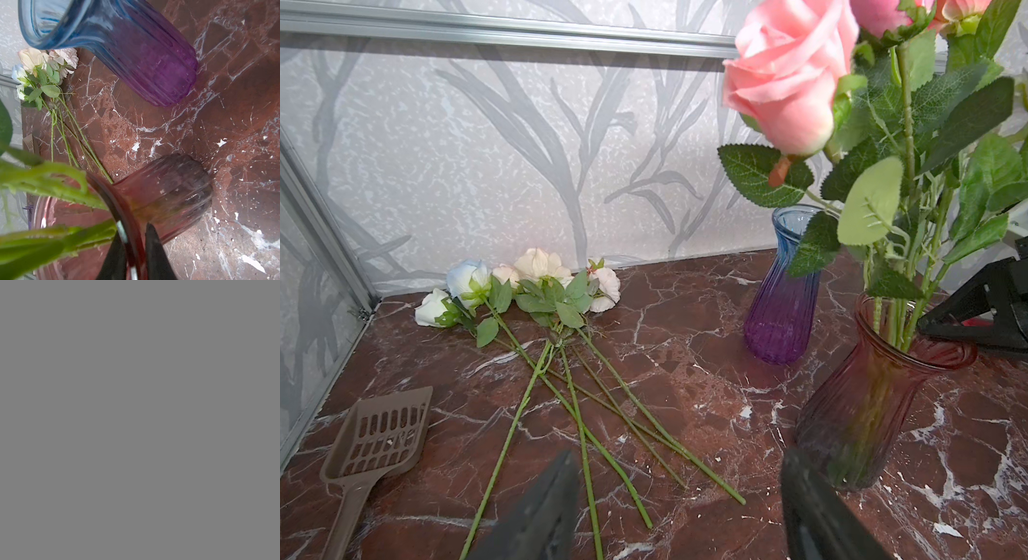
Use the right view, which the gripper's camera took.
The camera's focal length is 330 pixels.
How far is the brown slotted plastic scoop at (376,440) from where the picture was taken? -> Approx. 42.8 cm
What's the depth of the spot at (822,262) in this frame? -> Approx. 22.0 cm
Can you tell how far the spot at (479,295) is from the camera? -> Approx. 58.3 cm
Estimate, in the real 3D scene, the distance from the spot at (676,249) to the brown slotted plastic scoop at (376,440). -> Approx. 58.5 cm
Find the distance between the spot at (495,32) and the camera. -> Approx. 47.6 cm
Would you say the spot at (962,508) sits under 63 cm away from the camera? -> Yep
